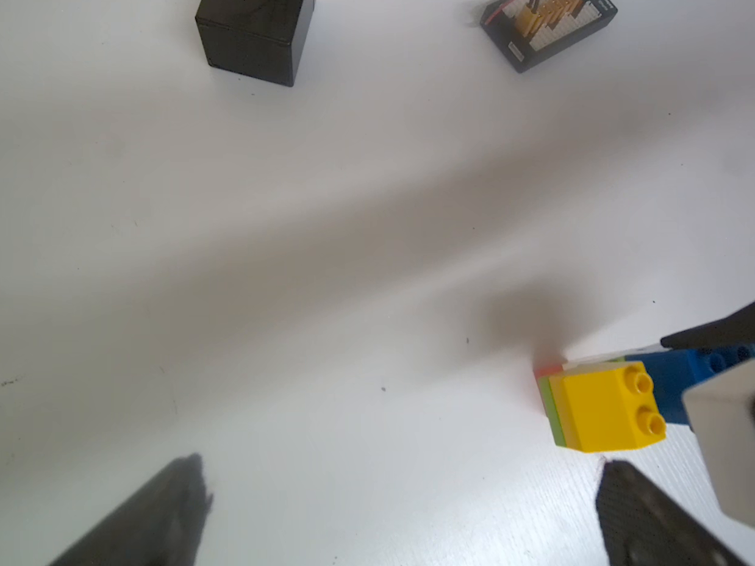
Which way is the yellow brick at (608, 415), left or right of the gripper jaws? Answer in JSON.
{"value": "right"}
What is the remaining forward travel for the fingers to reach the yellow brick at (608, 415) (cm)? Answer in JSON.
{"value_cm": 8.3}
